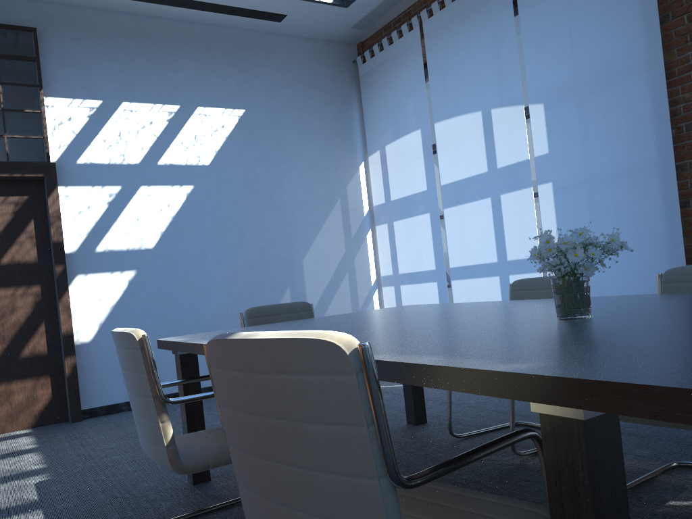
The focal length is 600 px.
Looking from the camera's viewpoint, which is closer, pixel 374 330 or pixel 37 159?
pixel 374 330

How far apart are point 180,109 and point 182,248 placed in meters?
1.48

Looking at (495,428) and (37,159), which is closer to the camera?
(495,428)

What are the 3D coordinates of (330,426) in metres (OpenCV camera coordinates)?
(-0.03, 0.26, 1.09)

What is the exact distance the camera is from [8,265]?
216 inches

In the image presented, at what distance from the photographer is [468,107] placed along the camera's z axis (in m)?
5.86

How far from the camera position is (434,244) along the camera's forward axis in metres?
6.49

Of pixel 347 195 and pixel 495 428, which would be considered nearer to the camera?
pixel 495 428

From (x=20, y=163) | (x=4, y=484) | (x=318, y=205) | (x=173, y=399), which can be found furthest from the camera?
(x=318, y=205)

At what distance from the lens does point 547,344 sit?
1409 mm

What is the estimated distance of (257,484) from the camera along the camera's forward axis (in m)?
1.31

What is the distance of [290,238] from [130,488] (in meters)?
3.98

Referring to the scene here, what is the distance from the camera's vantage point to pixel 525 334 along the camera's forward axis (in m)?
1.65

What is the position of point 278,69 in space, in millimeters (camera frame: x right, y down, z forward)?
(-789, -2486, 6953)

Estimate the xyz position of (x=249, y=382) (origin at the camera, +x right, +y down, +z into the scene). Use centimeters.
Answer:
(-20, 20, 124)

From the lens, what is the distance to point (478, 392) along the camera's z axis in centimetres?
116

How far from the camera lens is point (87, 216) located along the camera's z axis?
580cm

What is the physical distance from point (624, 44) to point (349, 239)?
3.73 m

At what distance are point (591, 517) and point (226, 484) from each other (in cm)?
250

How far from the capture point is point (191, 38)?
6.44 metres

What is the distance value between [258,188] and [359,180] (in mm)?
1365

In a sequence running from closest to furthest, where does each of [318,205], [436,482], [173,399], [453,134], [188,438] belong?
[436,482]
[173,399]
[188,438]
[453,134]
[318,205]

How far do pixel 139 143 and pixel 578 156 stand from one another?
419cm
